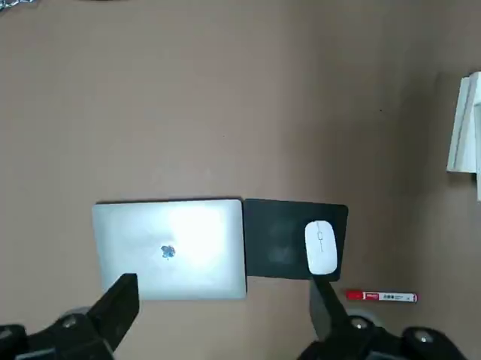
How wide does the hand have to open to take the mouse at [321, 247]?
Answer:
Roughly 58 mm.
